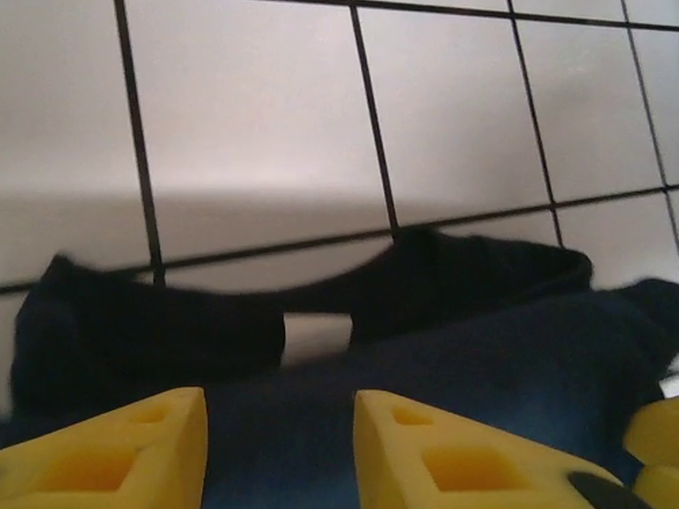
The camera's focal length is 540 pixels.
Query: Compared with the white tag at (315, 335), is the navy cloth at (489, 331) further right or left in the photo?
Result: right
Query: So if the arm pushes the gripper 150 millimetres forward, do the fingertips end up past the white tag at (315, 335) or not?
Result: yes
